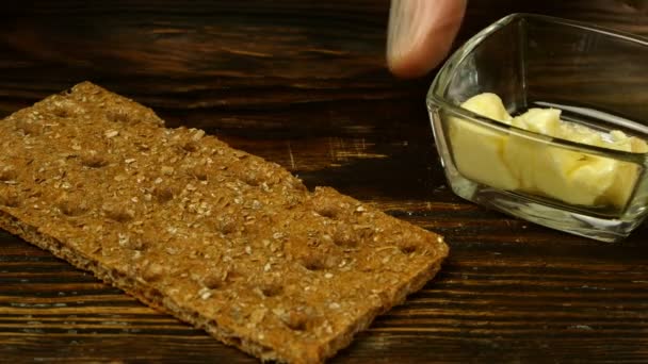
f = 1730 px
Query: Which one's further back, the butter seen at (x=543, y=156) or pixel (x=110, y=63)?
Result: Pixel (x=110, y=63).
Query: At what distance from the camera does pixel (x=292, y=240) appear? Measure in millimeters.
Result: Approx. 461 mm.
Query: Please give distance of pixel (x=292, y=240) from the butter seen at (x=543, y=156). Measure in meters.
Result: Approx. 0.072 m.
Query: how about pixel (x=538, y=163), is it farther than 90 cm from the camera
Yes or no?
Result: No.
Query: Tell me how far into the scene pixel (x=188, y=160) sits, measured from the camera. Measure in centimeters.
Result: Approx. 49.3 cm.
